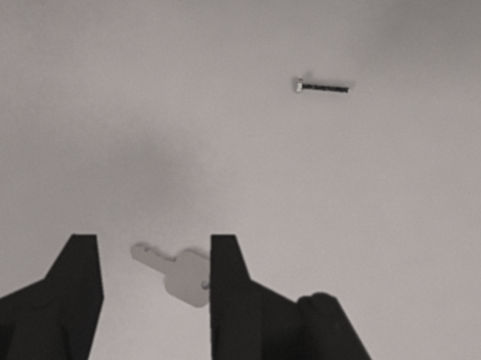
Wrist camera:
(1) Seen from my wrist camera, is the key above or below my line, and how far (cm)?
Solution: 6 cm down
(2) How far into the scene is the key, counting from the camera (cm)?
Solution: 22 cm
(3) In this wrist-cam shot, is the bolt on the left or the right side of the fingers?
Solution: right
